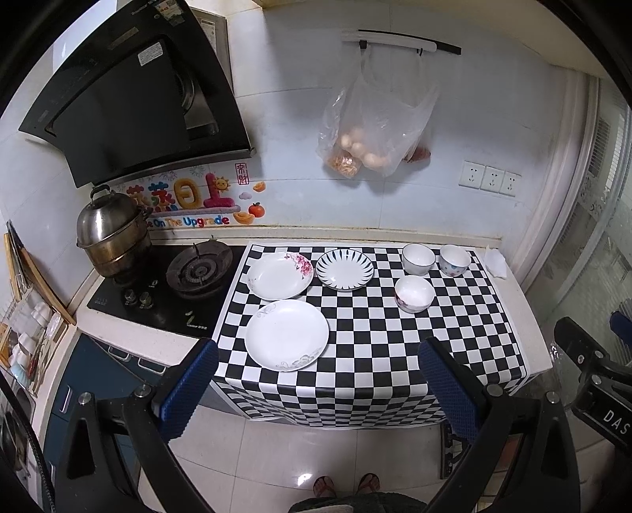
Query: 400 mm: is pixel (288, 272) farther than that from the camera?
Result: yes
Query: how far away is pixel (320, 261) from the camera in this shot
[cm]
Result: 75.4 cm
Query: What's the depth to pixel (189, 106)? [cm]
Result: 46.1 cm
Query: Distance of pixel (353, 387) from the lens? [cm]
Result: 47.8 cm
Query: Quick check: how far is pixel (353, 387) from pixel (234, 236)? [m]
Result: 0.686 m
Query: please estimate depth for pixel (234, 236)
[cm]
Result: 88.3 cm
